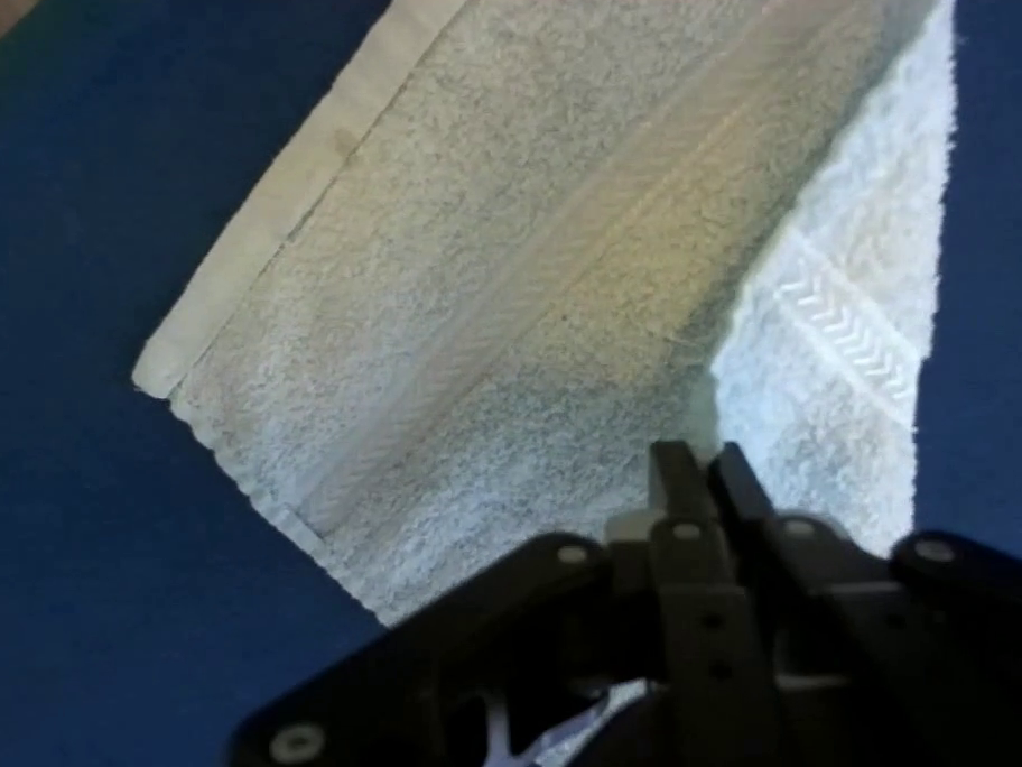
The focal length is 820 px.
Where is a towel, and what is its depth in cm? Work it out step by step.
Position in the image: (574, 252)
Endpoints: (177, 303), (932, 303)
Size in the image = 932 − 177 = 755 px
Real size ≈ 20.3 cm
Depth = focal length × real size / size in the image = 820 × 20.3 / 755 = 22.0 cm
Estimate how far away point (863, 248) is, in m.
0.206
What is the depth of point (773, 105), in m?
0.199
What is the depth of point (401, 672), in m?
0.095
